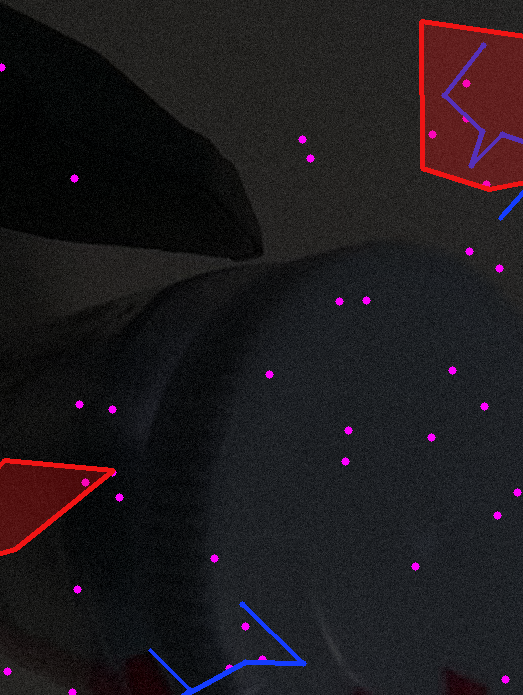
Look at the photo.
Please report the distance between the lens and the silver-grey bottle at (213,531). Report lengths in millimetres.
Around 53 millimeters.
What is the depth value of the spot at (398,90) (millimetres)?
It's roughly 225 millimeters from the lens.
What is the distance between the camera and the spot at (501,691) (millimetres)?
69 millimeters.
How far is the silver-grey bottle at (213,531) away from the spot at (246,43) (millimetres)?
About 162 millimeters.
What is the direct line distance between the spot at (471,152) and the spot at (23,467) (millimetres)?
203 millimeters
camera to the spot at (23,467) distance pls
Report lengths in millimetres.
Depth: 73 millimeters.
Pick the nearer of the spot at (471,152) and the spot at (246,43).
It looks like the spot at (246,43) is nearer.
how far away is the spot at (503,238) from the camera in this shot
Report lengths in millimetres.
Close to 255 millimeters.
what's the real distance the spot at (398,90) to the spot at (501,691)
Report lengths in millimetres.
I get 186 millimeters.
